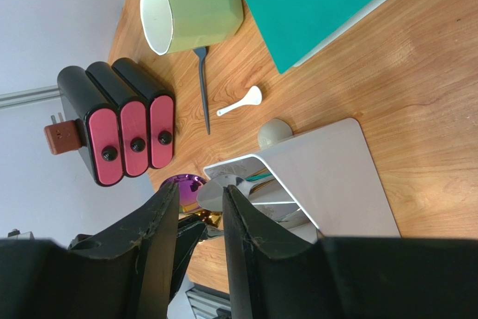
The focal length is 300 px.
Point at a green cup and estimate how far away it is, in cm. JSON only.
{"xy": [190, 14], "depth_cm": 32.4}
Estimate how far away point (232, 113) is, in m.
0.46
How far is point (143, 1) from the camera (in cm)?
36.1
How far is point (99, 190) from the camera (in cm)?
90.5
